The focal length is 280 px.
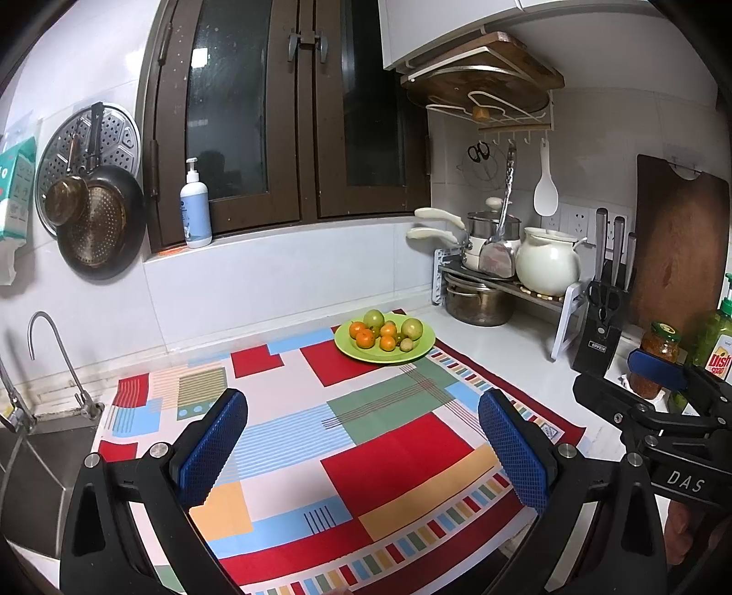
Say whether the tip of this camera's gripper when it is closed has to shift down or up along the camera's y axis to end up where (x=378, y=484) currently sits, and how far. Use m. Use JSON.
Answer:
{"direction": "down", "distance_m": 0.180}

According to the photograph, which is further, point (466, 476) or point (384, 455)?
point (384, 455)

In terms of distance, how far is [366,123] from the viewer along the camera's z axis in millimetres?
631

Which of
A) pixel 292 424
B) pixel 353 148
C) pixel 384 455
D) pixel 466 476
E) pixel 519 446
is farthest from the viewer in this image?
pixel 353 148

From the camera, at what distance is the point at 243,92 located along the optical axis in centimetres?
46.3

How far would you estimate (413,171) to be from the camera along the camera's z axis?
0.739 meters

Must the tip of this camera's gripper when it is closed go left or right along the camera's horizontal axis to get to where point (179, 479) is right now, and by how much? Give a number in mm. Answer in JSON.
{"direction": "left", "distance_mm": 53}

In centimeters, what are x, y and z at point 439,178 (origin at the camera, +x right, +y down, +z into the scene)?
(22.6, -38.9, 74.5)

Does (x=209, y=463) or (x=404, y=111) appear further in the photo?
(x=404, y=111)

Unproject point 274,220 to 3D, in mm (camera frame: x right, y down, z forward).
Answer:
(-206, -210, 613)

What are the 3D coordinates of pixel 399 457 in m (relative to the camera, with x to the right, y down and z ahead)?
(0.049, 0.197, 0.337)

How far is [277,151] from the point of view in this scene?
1.822 feet

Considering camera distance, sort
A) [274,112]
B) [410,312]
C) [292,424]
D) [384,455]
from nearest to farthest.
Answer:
[384,455] → [292,424] → [274,112] → [410,312]

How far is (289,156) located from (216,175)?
0.176 metres

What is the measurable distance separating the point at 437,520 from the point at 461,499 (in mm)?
43

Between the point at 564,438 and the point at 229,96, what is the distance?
935 mm

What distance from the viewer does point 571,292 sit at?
428mm

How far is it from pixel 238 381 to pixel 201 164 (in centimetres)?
47.7

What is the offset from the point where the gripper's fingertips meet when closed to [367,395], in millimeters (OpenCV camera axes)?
(7, 110, 333)

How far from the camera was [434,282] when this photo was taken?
0.778 metres

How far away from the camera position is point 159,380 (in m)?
0.472

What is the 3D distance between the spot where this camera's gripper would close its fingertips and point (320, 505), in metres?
0.246

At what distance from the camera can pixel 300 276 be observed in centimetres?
62.2

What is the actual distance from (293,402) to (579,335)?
0.680m

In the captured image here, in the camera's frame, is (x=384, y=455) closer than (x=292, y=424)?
Yes

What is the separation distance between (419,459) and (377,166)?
0.689m

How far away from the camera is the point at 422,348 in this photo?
57.1cm
